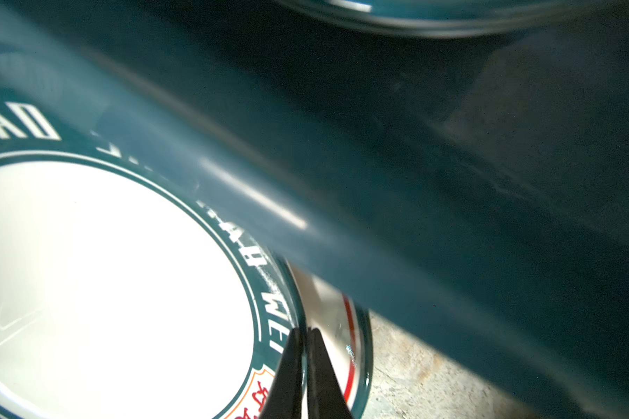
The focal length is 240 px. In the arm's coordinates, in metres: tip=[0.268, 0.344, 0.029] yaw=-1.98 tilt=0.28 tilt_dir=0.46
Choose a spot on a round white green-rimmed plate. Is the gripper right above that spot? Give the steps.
Round white green-rimmed plate: pixel (129, 310)
Where the gripper would land: (304, 321)
Gap right in the image ≈ -0.085 m
Gap up in the image ≈ -0.003 m
Image right, in the arm's axes = (cos(yaw), sin(yaw)) = (cos(-1.98), sin(-1.98)) = (-0.398, -0.917)
Image up, in the arm's axes = (-sin(yaw), cos(yaw)) = (0.917, -0.398)
Move = gap right * image right + gap up * image up = -0.085 * (-0.398, -0.917) + (-0.003) * (0.917, -0.398) = (0.031, 0.079) m
Target = tip + move = (0.268, 0.344) + (0.031, 0.079) = (0.299, 0.423) m
Length of the move = sqrt(0.031^2 + 0.079^2) = 0.085 m
Lined up (within 0.02 m)? 0.085 >= 0.02, so no
